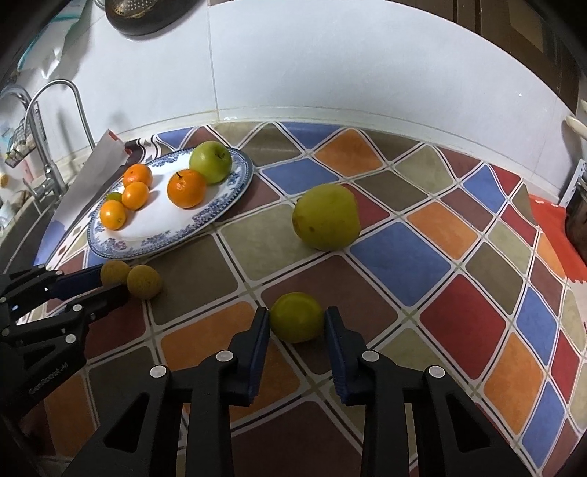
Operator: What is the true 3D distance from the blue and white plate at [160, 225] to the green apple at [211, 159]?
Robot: approx 3.4 inches
